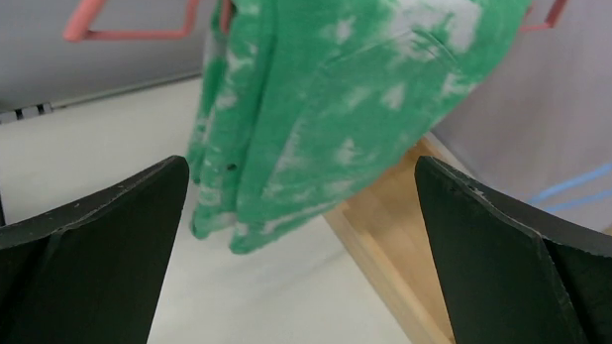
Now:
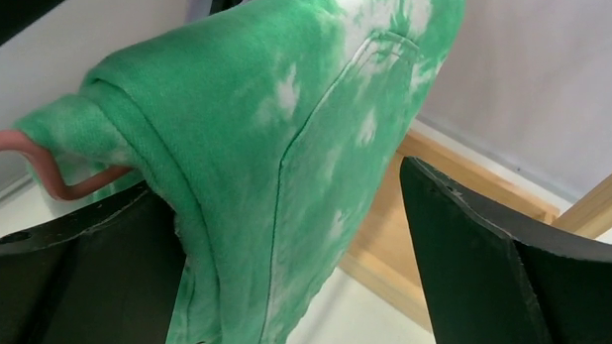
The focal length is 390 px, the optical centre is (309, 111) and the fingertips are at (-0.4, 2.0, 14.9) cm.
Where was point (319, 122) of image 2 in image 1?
[356, 60]
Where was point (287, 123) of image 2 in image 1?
[336, 45]
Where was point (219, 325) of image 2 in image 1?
[250, 139]
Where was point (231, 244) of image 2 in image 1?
[276, 84]
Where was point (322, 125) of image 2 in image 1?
[358, 64]
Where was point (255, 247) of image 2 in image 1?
[287, 102]
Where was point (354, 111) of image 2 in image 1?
[385, 73]
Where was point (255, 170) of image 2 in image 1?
[308, 58]
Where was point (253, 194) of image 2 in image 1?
[300, 70]
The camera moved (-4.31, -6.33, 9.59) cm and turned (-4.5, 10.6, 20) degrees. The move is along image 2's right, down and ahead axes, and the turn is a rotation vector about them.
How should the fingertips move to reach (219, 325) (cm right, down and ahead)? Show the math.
Match in image 1: (250, 139)
Lens distortion: small
With the camera's turn undone = (250, 139) rotated by (4.5, -10.6, -20) degrees = (184, 141)
Disparity in y = 141 − 325 = -184 px
Pixels from centre = 141 − 111 = 30 px
Depth = (focal length × move down − pixels from centre × move ahead) ÷ disparity = (390 × (-6.33) − 30 × 9.59) ÷ (-184) = (-2468.7 − 287.7) ÷ (-184) = -2756.4 ÷ (-184) = 15.0 cm
Right of the camera = (x − centre x) × depth ÷ focal length = (219 − 309) × 15.0 ÷ 390 = -3.5 cm
Down from the camera = (y − centre y) × depth ÷ focal length = (325 − 111) × 15.0 ÷ 390 = 8.2 cm
From the fingertips = (right, down, depth) − fingertips = (-3.5, 8.2, 15.0) − (-0.4, 2.0, 14.9) = (-3.1, 6.2, 0.1) cm
Between the fingers? no
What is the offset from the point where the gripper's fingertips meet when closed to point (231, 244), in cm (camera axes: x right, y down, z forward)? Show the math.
Match in image 1: (276, 84)
Lens distortion: small
With the camera's turn undone = (276, 84) rotated by (4.5, -10.6, -20) degrees = (189, 78)
Disparity in y = 78 − 244 = -166 px
Pixels from centre = 78 − 111 = -33 px
Depth = (focal length × move down − pixels from centre × move ahead) ÷ disparity = (390 × (-6.33) − (-33) × 9.59) ÷ (-166) = (-2468.7 − (-316.47)) ÷ (-166) = -2152.23 ÷ (-166) = 13.0 cm
Right of the camera = (x − centre x) × depth ÷ focal length = (231 − 309) × 13.0 ÷ 390 = -2.6 cm
Down from the camera = (y − centre y) × depth ÷ focal length = (244 − 111) × 13.0 ÷ 390 = 4.4 cm
From the fingertips = (right, down, depth) − fingertips = (-2.6, 4.4, 13.0) − (-0.4, 2.0, 14.9) = (-2.2, 2.4, -1.9) cm
Between the fingers? maybe
